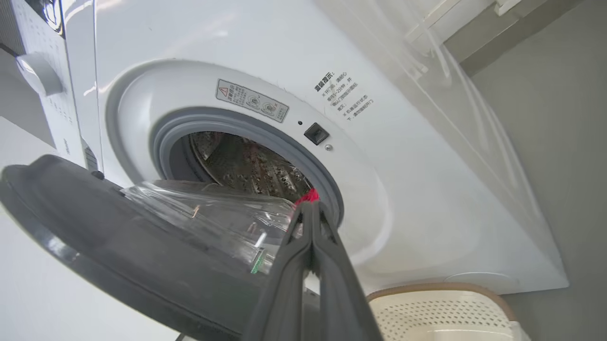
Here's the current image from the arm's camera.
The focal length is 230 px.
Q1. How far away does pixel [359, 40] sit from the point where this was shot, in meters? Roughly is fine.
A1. Roughly 0.17 meters.

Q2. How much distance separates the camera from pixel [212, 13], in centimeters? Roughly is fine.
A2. Roughly 19 centimeters.

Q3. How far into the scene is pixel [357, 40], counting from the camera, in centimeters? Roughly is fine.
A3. Roughly 17 centimeters.

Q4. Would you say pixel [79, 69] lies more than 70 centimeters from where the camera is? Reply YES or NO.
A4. NO.

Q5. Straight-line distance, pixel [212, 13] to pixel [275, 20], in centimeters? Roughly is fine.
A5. Roughly 6 centimeters.

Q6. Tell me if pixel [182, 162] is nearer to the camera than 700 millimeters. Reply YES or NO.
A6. YES.

